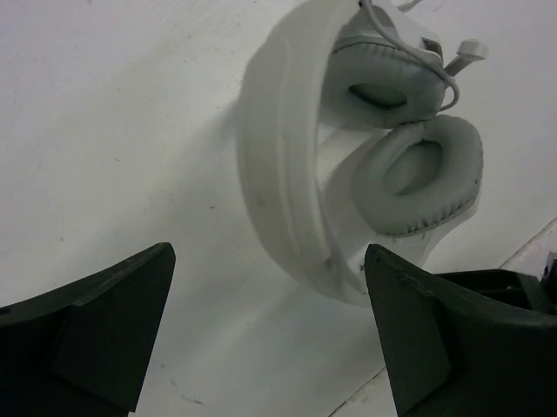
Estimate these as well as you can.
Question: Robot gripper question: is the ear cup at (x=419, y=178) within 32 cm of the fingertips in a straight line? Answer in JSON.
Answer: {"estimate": true}

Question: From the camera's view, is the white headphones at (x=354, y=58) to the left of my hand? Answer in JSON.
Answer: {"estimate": false}

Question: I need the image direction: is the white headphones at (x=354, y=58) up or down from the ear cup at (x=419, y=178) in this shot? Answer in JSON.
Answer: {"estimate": "up"}

